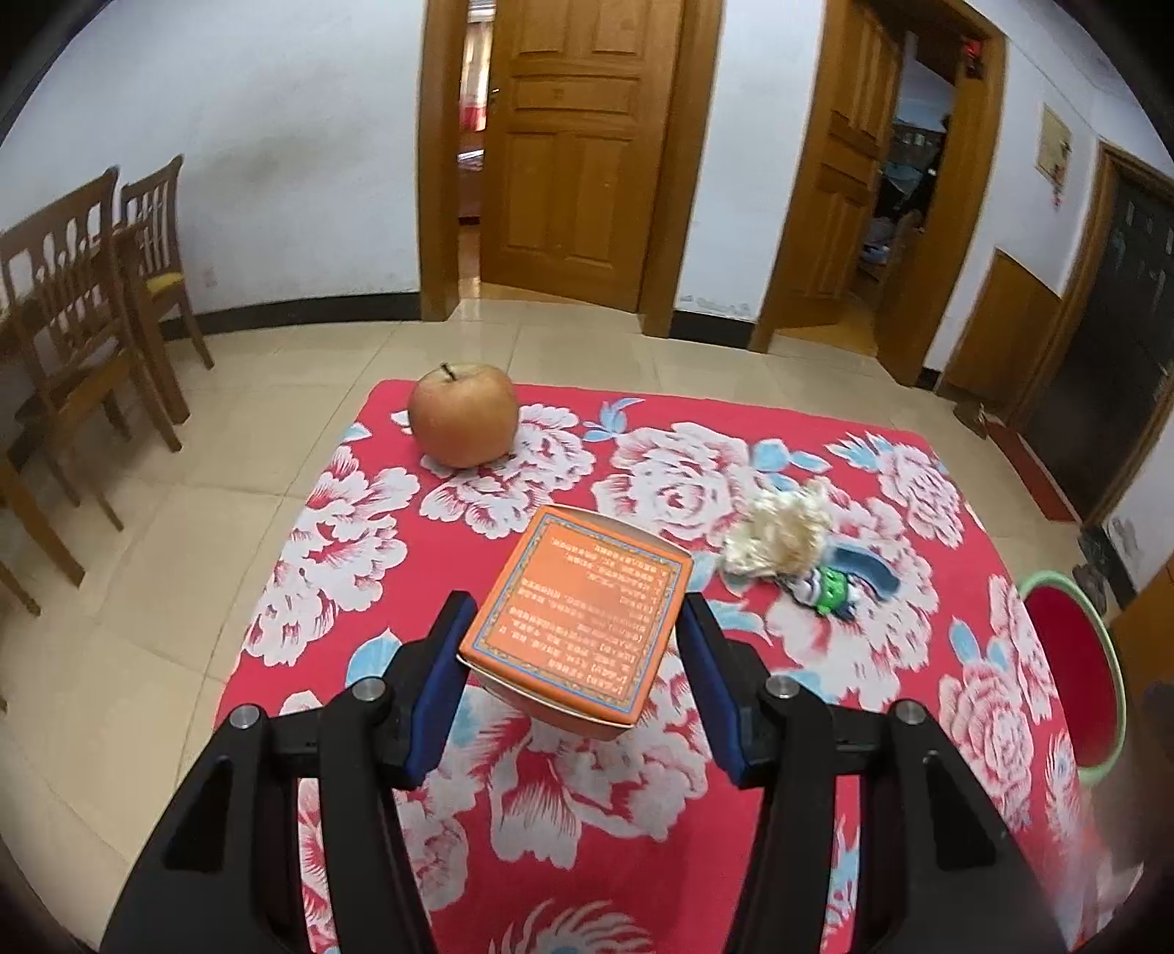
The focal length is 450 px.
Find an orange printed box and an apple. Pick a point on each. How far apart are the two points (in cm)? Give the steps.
Orange printed box: at (587, 610), depth ≈ 10.2 cm
Apple: at (463, 414), depth ≈ 25.0 cm
Gap in the image plane ≈ 9.8 cm
Depth gap = 25.0 - 10.2 = 14.8 cm
Total distance = √(gap in the image plane² + depth gap²) = √(9.8² + 14.8²) = 17.8 cm
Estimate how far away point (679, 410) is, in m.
0.359
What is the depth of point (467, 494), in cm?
27.1
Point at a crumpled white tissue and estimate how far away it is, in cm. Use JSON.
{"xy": [778, 532], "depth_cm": 21.7}
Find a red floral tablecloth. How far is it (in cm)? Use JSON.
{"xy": [660, 770], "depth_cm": 16.4}
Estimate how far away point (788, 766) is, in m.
0.056
